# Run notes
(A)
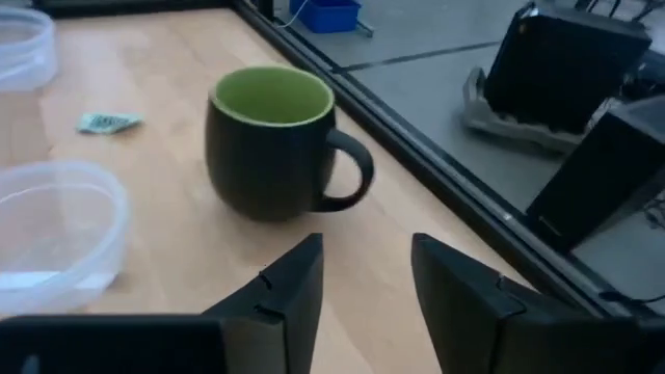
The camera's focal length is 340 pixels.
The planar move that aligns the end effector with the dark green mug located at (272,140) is 5.1 cm to the left and 0.9 cm up.
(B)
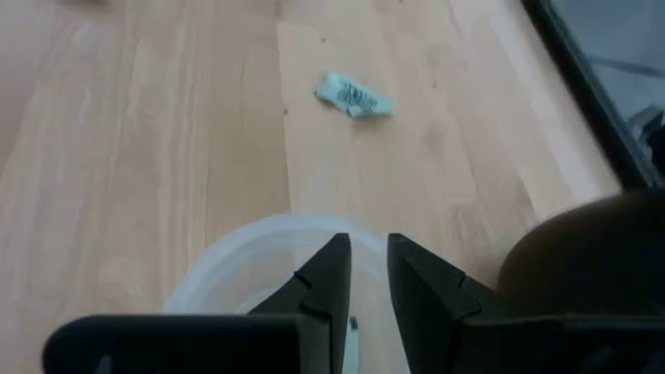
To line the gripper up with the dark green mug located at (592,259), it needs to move 10.0 cm to the right.
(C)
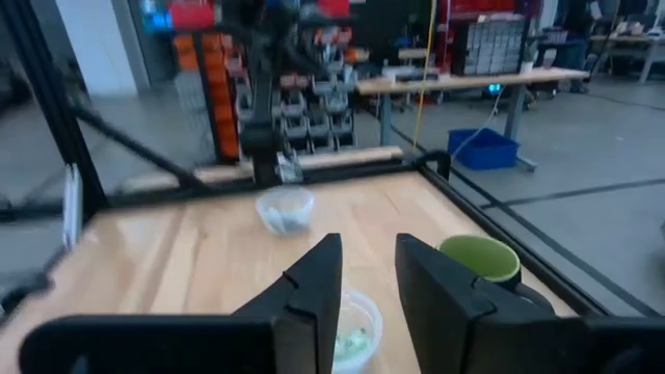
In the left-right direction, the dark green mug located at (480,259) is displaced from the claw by 15.8 cm to the right.
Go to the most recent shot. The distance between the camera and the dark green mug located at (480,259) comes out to 39.3 cm.
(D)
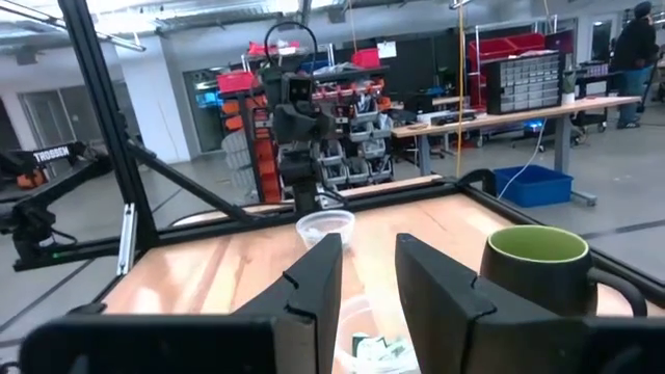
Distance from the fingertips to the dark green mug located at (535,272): 25.4 cm.
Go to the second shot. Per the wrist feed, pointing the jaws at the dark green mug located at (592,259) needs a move down.
